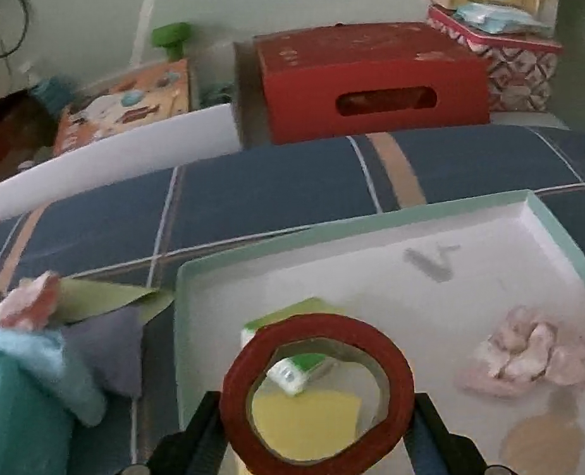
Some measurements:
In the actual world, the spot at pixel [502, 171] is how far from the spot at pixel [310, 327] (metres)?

0.336m

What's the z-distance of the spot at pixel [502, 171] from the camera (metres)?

0.356m

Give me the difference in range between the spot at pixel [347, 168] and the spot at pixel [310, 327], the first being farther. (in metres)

0.273m

